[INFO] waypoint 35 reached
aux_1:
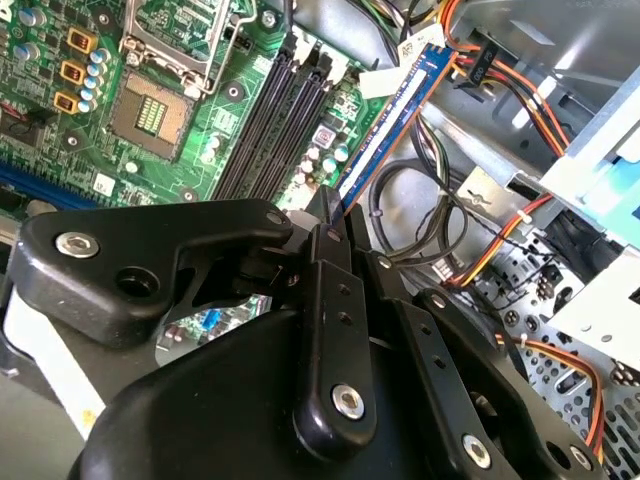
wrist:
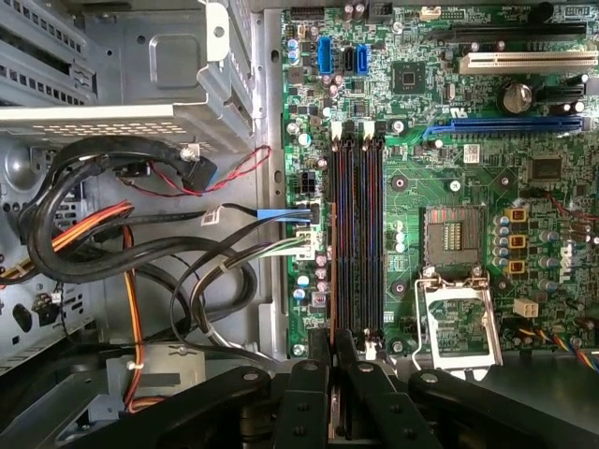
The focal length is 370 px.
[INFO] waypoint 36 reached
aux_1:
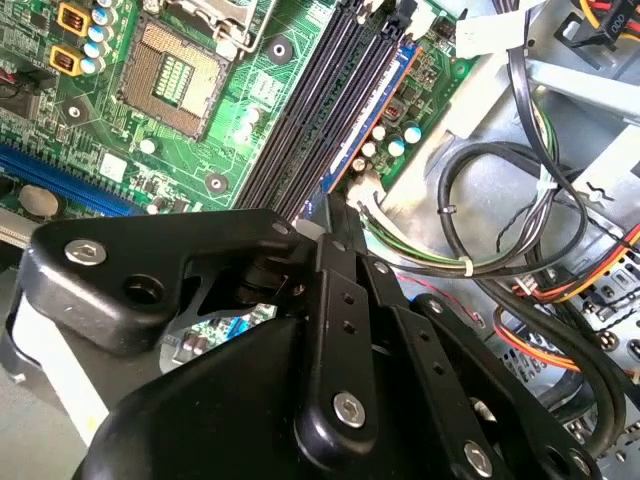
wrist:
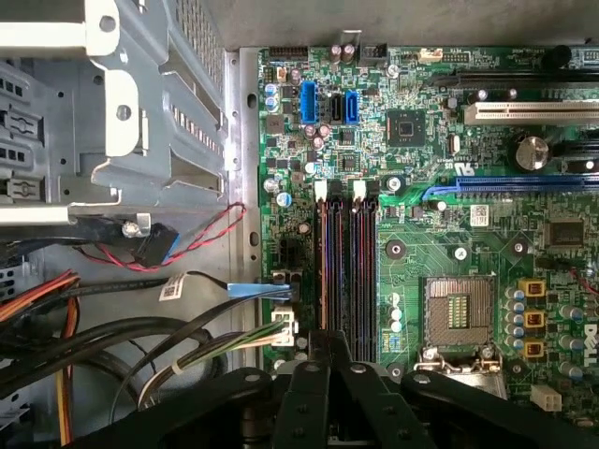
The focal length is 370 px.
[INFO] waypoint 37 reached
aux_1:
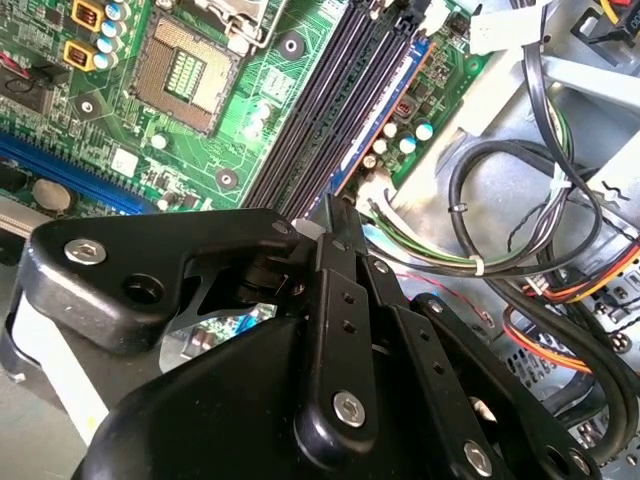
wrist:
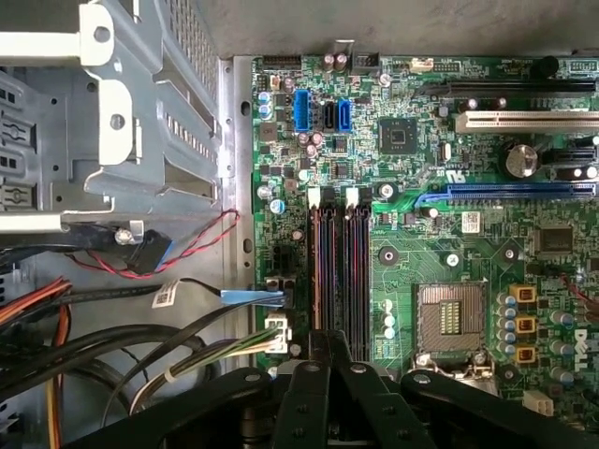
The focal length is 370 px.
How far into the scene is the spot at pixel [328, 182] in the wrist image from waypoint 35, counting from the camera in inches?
10.0 inches
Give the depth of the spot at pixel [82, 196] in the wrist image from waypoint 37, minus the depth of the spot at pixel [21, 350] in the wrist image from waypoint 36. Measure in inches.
1.9 inches
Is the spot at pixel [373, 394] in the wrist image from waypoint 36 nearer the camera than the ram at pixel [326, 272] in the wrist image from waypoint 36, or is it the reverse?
the spot at pixel [373, 394] in the wrist image from waypoint 36
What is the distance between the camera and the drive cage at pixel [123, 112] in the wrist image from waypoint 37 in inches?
2.9 inches
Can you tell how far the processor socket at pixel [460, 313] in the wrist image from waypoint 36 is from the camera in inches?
8.8 inches
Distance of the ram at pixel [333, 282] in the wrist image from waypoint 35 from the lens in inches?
10.1 inches
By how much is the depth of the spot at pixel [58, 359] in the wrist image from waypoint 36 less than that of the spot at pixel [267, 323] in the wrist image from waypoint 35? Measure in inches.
4.3 inches
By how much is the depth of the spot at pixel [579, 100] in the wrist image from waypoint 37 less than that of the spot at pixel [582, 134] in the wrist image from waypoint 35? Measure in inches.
1.3 inches
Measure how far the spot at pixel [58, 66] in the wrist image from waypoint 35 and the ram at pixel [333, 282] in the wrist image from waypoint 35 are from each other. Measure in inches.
8.6 inches
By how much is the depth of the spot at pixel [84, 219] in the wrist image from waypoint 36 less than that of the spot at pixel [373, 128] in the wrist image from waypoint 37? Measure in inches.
3.2 inches
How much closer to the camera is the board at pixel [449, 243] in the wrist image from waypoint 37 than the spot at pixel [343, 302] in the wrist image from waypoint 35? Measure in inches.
1.3 inches
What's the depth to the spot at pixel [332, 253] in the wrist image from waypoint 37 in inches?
8.5 inches
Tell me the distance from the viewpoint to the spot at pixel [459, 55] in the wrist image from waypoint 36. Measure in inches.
8.5 inches
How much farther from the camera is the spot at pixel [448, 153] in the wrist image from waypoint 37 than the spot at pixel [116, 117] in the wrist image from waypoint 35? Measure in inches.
3.7 inches
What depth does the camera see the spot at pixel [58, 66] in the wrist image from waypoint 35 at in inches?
8.6 inches
